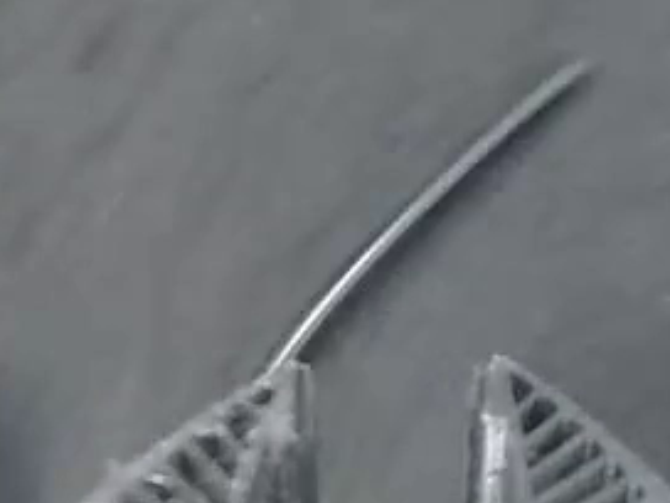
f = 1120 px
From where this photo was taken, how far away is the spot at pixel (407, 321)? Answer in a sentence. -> The depth is 0.19 metres.
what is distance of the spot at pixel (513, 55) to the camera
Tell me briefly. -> About 0.20 metres from the camera.
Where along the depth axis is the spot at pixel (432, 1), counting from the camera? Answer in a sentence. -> The camera is 0.20 metres from the spot at pixel (432, 1).
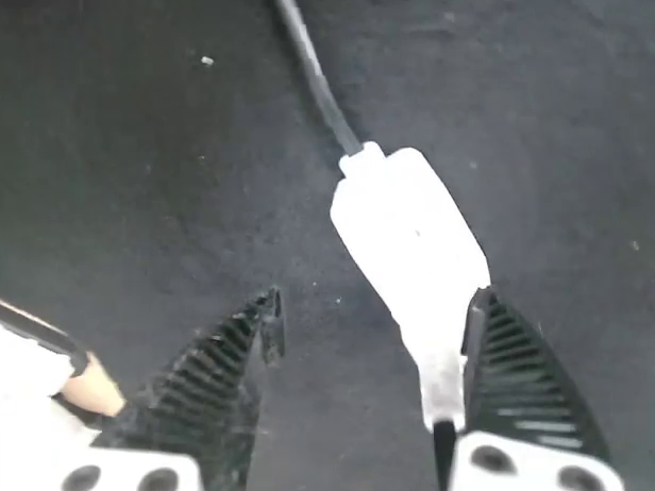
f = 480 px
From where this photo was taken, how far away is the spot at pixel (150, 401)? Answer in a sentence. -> The depth is 0.09 metres.
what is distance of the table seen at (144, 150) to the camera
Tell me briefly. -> About 0.15 metres from the camera.
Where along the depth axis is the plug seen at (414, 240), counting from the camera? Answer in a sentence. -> The camera is 0.14 metres from the plug seen at (414, 240).
